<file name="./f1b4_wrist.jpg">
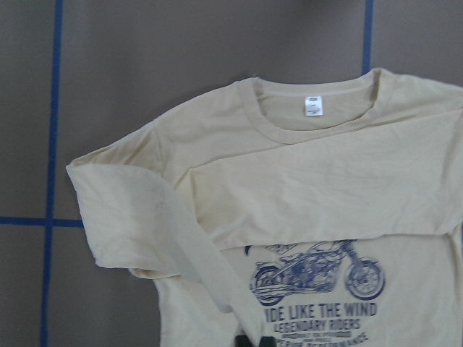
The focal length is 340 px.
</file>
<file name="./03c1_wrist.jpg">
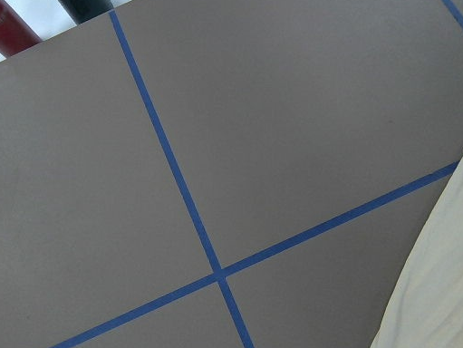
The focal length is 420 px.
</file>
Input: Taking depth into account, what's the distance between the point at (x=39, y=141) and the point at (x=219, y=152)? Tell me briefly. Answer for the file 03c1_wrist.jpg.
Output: Roughly 9.6 in in a straight line.
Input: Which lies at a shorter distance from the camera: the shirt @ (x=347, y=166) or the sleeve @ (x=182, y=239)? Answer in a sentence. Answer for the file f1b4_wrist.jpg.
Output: The sleeve is in front.
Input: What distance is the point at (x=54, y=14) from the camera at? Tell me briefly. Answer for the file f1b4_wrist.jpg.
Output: 16.8 in, roughly.
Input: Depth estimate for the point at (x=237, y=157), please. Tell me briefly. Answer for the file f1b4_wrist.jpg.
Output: About 16.9 in from the camera.
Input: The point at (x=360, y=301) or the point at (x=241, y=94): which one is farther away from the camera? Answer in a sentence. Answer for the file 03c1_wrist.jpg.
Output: I'd go with the point at (x=241, y=94).
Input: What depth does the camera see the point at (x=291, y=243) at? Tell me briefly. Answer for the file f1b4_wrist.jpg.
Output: About 16.7 in from the camera.
